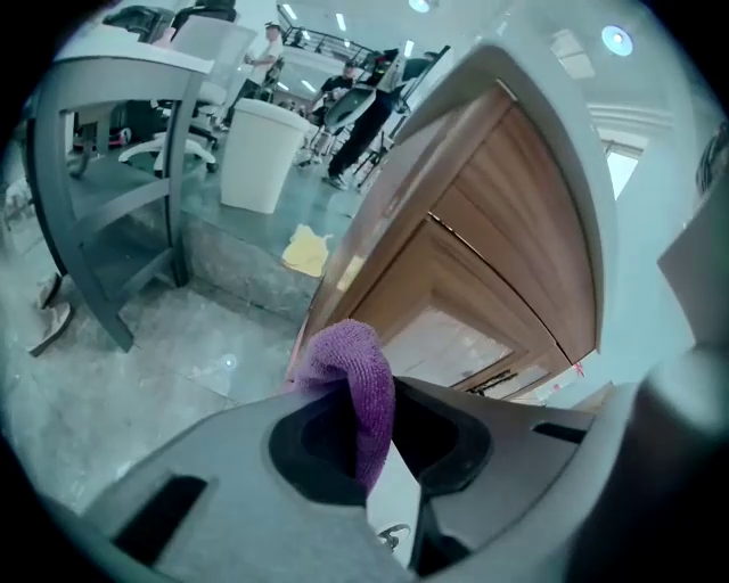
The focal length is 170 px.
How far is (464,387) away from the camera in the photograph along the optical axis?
0.255 meters

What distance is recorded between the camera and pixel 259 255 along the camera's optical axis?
527mm

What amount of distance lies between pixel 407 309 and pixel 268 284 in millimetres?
625

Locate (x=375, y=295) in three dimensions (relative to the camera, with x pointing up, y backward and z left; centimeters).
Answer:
(-0.2, -12.7, -0.4)

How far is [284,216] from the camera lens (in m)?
0.707

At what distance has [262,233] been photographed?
565mm

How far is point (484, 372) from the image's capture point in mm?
223

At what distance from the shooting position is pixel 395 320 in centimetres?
14.4

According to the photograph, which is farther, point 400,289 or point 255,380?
point 255,380

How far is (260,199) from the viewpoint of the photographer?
23.46 inches

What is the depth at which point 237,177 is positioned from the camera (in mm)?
492

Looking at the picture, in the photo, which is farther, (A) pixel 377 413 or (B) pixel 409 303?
(B) pixel 409 303

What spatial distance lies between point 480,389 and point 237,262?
0.801 meters

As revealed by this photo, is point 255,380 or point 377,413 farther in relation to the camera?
point 255,380

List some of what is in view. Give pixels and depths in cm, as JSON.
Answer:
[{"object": "cloth", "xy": [355, 377], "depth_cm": 7.0}]

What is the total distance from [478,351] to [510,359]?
78 millimetres

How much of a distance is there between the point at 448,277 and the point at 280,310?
0.719m

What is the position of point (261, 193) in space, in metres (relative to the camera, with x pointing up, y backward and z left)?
(0.403, -0.577, 0.441)
